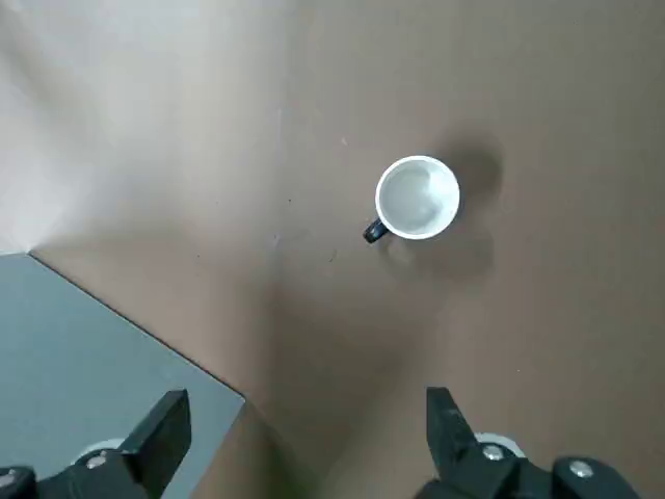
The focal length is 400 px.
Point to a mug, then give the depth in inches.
(416, 198), 21.3 in
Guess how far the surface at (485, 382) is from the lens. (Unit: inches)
approx. 22.3 in
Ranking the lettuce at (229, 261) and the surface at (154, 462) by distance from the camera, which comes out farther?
lettuce not visible
